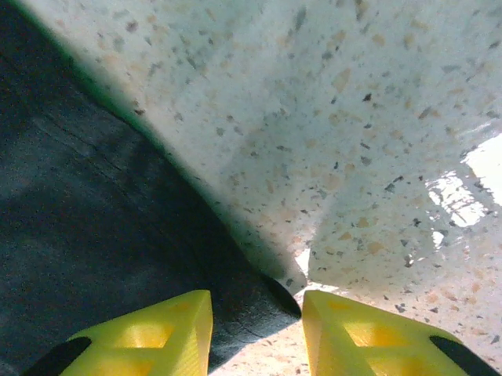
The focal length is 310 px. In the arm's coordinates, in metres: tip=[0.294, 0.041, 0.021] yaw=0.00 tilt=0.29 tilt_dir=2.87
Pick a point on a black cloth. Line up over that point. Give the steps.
Black cloth: at (107, 234)
Going straight down, the gripper lands at: (261, 293)
Gap right in the image ~ -0.057 m
Gap up in the image ~ 0.012 m
Image right, in the arm's axes = (cos(yaw), sin(yaw)) = (cos(0.00), sin(0.00)) = (1.000, 0.000)
Image up, in the arm's axes = (-sin(yaw), cos(yaw)) = (0.000, 1.000)
Move = gap right * image right + gap up * image up = -0.057 * (1.000, 0.000) + 0.012 * (0.000, 1.000) = (-0.057, 0.012) m
Target = tip + move = (0.294, 0.041) + (-0.057, 0.012) = (0.237, 0.053) m
Distance to move = sqrt((-0.057)**2 + 0.012**2) = 0.058 m
Lined up before moving (within 0.02 m)? 0.058 >= 0.02, so no
